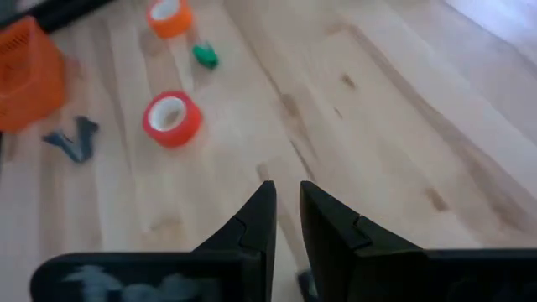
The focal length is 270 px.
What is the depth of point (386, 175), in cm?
24.0
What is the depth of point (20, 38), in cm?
41.2
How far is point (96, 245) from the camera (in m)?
0.279
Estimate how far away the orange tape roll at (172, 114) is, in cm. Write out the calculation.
Actual size ≈ 6.3 cm
Edge pixels: (153, 100), (191, 138)
Size in the image = √((191 − 153)² + (138 − 100)²) = 54 px
Depth = focal length × actual size ÷ size in the image = 270 × 6.3 ÷ 54 = 31.5 cm
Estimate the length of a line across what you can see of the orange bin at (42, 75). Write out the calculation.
Actual size ≈ 15.3 cm
Edge pixels: (32, 17), (32, 121)
Size in the image = 121 − 17 = 104 px
